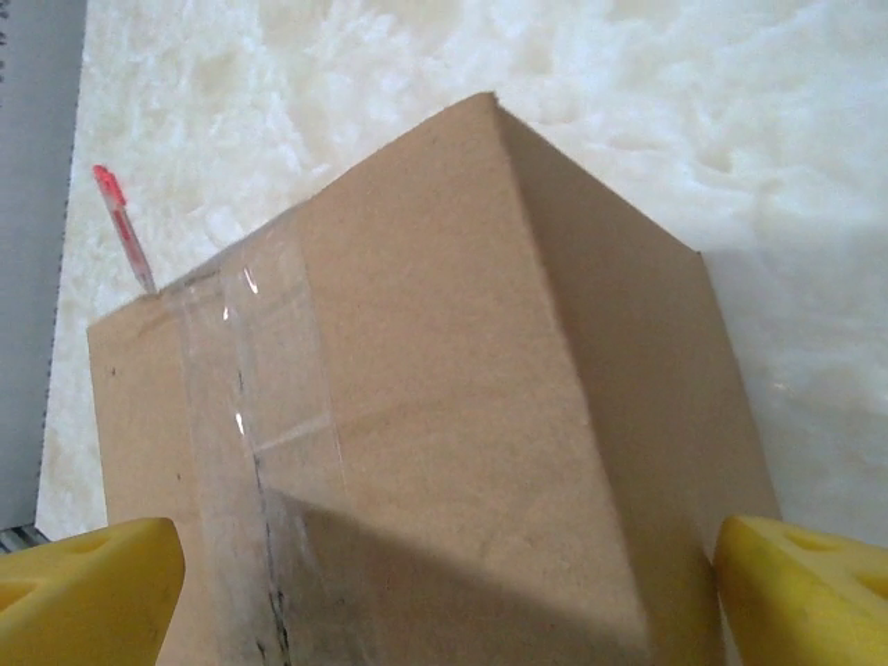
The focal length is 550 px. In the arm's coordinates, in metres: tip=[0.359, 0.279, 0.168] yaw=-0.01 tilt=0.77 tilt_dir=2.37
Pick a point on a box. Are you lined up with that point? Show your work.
Box: pixel (444, 418)
Spot straight below the gripper: (447, 545)
Error right in the picture ≈ 0.007 m
Error up in the picture ≈ 0.023 m
Picture right, in the arm's axes = (cos(yaw), sin(yaw)) = (cos(-0.01), sin(-0.01)) = (1.000, -0.010)
Picture up, in the arm's axes = (-sin(yaw), cos(yaw)) = (0.010, 1.000)
Move = error right · picture right + error up · picture up = 0.007 · (1.000, -0.010) + 0.023 · (0.010, 1.000) = (0.007, 0.023) m
New position = tip + move = (0.359, 0.279) + (0.007, 0.023) = (0.366, 0.302) m
Length of the move = √(0.007² + 0.023²) = 0.024 m
Lined up (within 0.02 m)? 0.024 ≥ 0.02, so no
